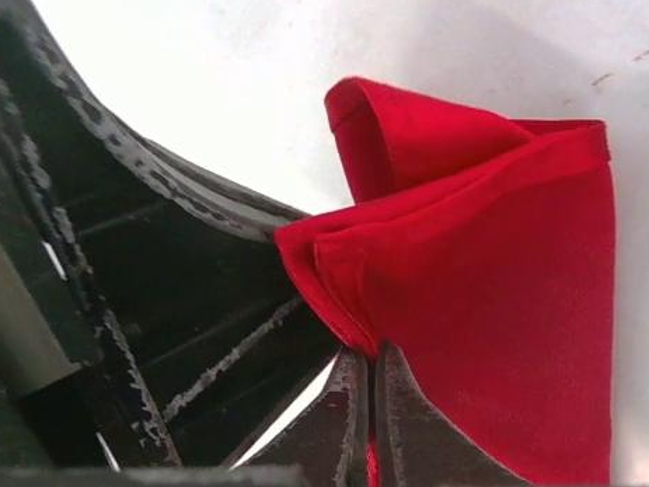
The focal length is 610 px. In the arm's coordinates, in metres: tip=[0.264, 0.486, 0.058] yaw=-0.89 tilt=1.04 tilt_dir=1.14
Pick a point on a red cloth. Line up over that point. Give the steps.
Red cloth: at (459, 270)
Where the gripper would land: (372, 356)
Gap right in the image: about 0.018 m
Gap up in the image: about 0.022 m
Image right, in the arm's axes = (cos(yaw), sin(yaw)) = (cos(-0.89), sin(-0.89)) = (0.629, -0.777)
Image up, in the arm's axes = (-sin(yaw), cos(yaw)) = (0.777, 0.629)
Move = gap right * image right + gap up * image up = 0.018 * (0.629, -0.777) + 0.022 * (0.777, 0.629) = (0.028, 0.000) m
Target = tip + move = (0.264, 0.486) + (0.028, 0.000) = (0.292, 0.486) m
Distance to move = sqrt(0.028^2 + 0.000^2) = 0.028 m
Already lined up (within 0.02 m)? 0.028 >= 0.02, so no
